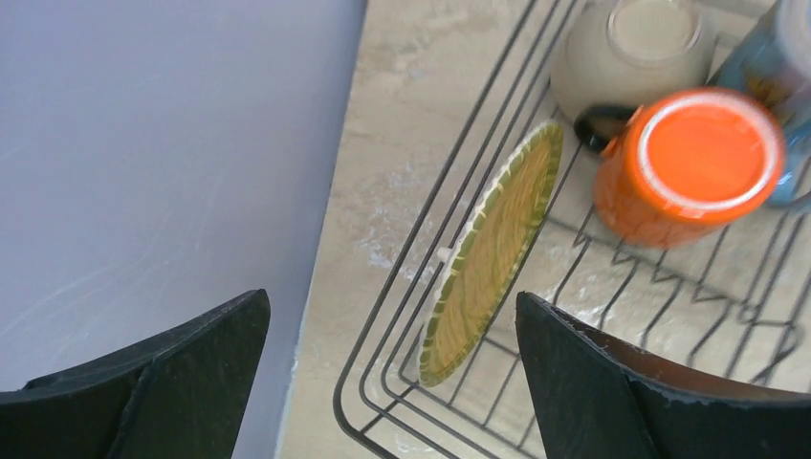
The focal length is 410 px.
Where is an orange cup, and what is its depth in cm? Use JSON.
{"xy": [693, 150], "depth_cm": 23.8}
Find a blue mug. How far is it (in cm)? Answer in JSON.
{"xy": [764, 71], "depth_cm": 23.4}
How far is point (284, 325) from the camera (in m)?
0.39
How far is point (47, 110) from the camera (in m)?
0.18
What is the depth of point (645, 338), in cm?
32.3
